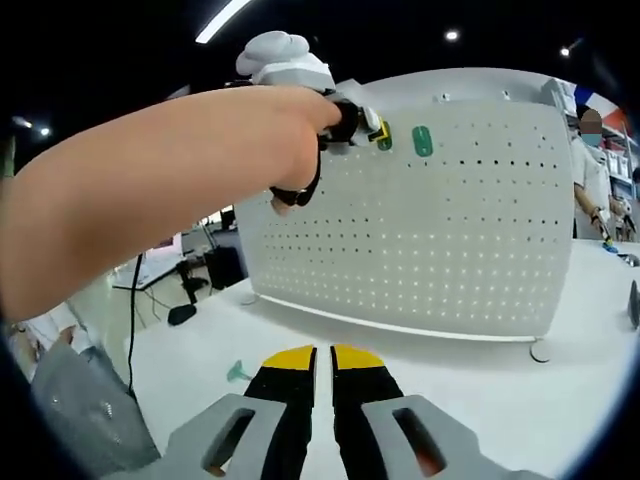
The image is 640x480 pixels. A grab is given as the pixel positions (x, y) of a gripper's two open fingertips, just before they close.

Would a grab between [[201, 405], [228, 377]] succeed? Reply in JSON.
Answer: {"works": false, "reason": "finger_hits_object"}

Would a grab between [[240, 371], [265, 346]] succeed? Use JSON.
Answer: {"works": false, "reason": "finger_hits_object"}

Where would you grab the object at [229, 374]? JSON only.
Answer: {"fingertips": [[222, 385], [248, 359]]}

